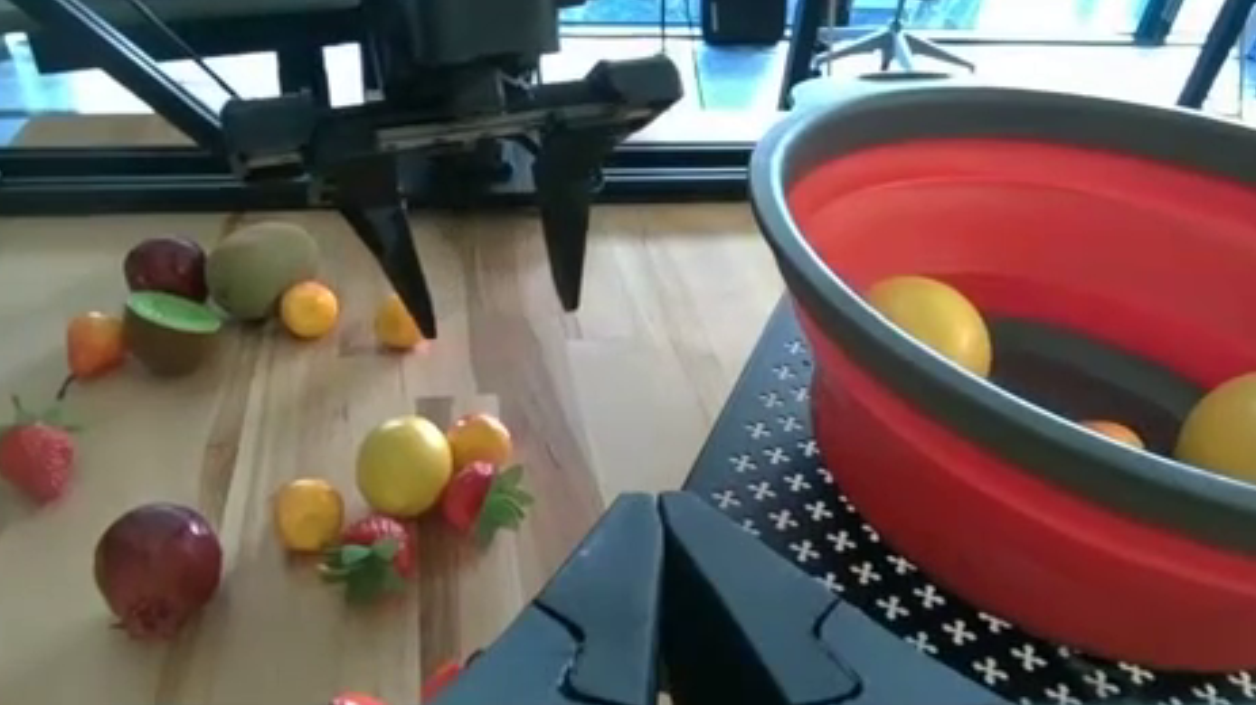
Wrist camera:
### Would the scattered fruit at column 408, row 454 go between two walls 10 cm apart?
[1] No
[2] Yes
[2] Yes

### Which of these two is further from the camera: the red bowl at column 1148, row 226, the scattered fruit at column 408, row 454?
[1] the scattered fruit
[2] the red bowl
[1] the scattered fruit

